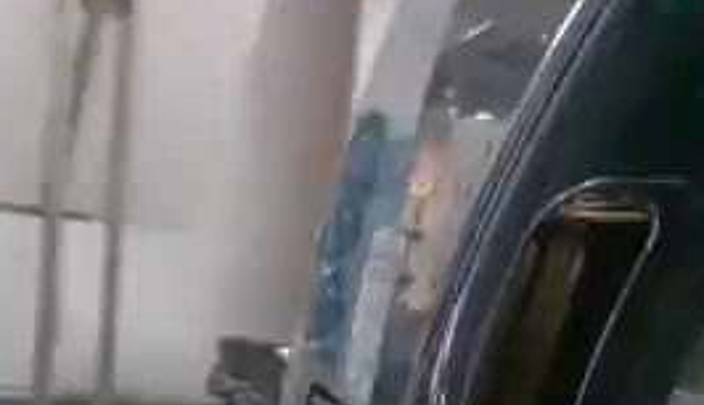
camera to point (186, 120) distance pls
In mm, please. 1585 mm
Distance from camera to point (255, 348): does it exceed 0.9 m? yes
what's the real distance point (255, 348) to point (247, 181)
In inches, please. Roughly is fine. 58 in
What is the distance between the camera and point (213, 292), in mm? 3176 mm
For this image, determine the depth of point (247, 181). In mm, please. 3226 mm
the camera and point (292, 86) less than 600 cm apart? yes
